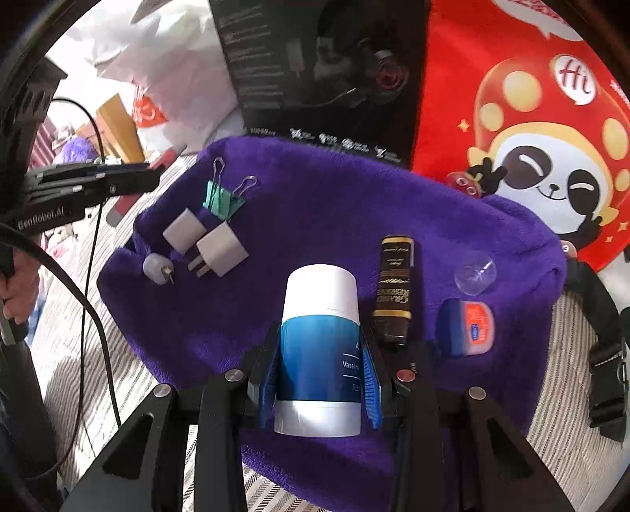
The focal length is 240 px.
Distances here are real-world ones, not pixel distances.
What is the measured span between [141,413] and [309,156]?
0.21 metres

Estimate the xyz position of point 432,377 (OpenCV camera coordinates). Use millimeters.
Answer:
(67, 66, 123)

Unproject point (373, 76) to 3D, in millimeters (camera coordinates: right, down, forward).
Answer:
(42, -151, 145)

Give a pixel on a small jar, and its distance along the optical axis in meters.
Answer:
(471, 327), 0.116 meters

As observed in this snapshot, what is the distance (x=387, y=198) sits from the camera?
179 mm

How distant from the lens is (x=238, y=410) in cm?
6.5

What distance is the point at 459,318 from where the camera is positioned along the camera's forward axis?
120mm

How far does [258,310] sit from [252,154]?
0.16 metres

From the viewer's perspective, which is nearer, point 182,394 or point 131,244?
point 182,394

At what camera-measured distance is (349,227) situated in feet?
0.60

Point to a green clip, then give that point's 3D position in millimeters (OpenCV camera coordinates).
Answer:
[223,201], at (-86, -59, 197)

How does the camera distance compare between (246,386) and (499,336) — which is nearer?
(246,386)

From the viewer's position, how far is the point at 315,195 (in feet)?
0.66

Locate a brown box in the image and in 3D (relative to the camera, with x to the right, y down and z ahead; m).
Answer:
(394, 292), at (0.044, 0.014, 0.139)

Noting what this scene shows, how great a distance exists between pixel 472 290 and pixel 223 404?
162 mm

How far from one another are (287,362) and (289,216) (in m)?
0.13

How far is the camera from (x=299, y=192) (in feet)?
0.68

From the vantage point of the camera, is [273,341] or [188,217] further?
[188,217]

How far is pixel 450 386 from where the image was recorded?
0.388 feet

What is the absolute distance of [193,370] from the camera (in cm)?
14.2
